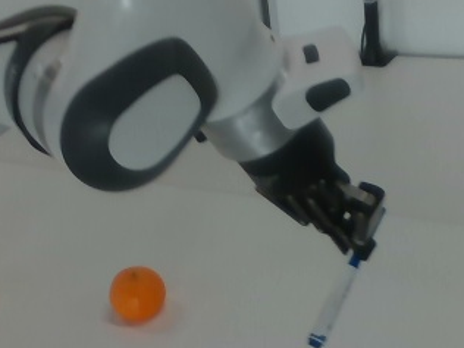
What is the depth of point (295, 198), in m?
0.750
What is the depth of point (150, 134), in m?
0.578
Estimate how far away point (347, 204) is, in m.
0.757
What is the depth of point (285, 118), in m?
0.643
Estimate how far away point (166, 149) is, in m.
0.588
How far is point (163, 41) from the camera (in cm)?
57.0
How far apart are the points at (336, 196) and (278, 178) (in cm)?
5.5
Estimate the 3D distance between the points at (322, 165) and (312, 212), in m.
0.081
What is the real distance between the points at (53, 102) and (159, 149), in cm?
7.4
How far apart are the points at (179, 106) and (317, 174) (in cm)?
15.7
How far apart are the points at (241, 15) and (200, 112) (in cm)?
7.0
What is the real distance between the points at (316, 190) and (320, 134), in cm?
5.3
